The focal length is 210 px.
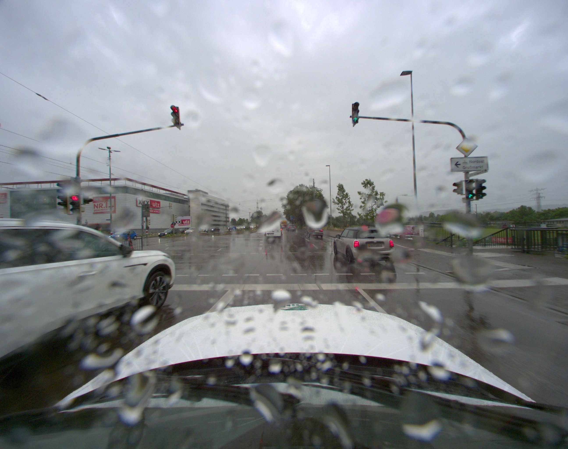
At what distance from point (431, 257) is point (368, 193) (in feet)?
62.6

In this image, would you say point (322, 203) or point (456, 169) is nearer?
point (456, 169)

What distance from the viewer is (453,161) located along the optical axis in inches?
352

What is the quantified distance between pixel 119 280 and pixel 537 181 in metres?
12.9

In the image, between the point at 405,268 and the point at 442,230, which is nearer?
the point at 405,268

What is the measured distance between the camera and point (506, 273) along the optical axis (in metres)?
5.96

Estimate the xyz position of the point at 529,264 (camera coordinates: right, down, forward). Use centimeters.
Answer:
(766, 130, 672)

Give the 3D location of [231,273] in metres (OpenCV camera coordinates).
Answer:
(-1.78, 1.58, 6.71)

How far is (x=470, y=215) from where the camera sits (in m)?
8.96

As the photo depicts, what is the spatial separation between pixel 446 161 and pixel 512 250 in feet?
16.6

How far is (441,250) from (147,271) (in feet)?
40.5

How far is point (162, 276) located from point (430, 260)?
9053 millimetres

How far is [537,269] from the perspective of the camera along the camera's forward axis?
241 inches

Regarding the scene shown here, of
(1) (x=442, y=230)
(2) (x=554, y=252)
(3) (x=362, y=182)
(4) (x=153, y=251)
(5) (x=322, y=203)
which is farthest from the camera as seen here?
(5) (x=322, y=203)

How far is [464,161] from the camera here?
29.3 ft

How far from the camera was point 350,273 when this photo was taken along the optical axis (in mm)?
7339

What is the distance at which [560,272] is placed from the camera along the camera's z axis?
5689 mm

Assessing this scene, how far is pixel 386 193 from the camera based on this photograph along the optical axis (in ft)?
83.4

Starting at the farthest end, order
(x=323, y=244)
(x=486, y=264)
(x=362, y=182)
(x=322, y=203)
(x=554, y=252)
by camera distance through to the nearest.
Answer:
(x=322, y=203) → (x=362, y=182) → (x=323, y=244) → (x=554, y=252) → (x=486, y=264)

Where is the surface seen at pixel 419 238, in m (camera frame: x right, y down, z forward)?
(9.32, 1.07, 15.11)

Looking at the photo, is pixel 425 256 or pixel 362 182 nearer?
pixel 425 256

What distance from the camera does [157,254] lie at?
4054 mm

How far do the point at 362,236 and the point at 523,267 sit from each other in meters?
4.77
